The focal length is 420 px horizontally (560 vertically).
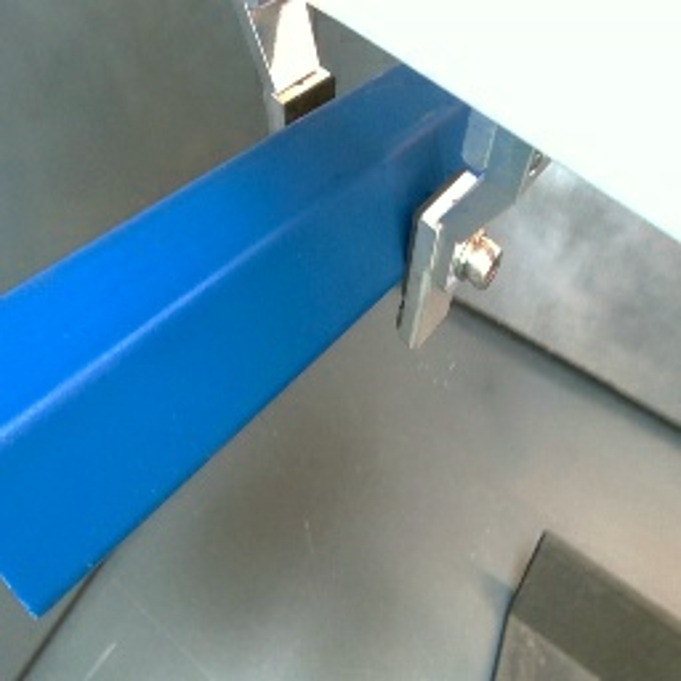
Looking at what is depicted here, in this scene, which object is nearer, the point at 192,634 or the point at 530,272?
the point at 192,634

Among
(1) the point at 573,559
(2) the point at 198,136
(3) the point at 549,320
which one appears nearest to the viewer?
(1) the point at 573,559

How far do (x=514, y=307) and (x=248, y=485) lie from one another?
21.6 centimetres

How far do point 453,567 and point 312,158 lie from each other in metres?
0.202

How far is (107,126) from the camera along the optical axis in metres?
0.240

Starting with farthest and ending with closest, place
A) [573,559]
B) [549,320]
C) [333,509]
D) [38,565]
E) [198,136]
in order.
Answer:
[549,320], [198,136], [333,509], [573,559], [38,565]

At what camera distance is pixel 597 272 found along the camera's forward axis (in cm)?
29.5

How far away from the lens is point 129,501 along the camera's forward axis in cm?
9.5

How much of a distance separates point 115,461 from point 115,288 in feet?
0.093

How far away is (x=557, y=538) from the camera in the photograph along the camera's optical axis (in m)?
0.218

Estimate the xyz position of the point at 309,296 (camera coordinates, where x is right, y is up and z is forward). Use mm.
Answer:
(-6, 10, 114)

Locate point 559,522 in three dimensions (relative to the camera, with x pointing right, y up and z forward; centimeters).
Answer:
(14.3, -8.4, 25.9)

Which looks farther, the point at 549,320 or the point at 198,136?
the point at 549,320

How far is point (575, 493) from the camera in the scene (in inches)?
10.56

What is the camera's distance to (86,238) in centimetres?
23.0

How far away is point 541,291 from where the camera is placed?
0.308 meters

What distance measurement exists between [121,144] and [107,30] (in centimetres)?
5.0

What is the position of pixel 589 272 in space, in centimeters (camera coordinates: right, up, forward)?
(18.5, 3.8, 29.7)

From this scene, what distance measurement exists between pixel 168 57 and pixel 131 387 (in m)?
0.239

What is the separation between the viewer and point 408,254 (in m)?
0.133

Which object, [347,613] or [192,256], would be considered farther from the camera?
[347,613]

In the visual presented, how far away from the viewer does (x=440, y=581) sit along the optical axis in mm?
240

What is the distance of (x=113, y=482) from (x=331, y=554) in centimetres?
17.5
